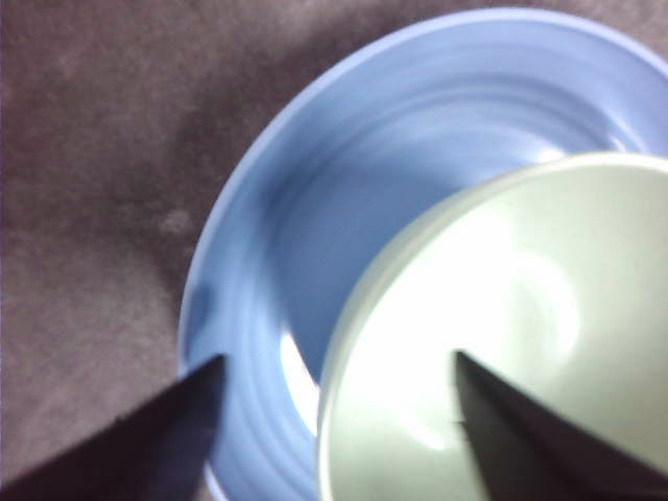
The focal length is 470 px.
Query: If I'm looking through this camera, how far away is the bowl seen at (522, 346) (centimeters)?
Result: 18 centimeters or so.
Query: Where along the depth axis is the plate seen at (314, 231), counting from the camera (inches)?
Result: Close to 6 inches.
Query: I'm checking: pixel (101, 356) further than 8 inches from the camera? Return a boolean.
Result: False
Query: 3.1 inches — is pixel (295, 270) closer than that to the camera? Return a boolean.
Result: False
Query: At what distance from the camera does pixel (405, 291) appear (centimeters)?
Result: Looks like 16 centimeters.
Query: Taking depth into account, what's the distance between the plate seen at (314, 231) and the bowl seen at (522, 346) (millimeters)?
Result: My estimate is 89 millimeters.
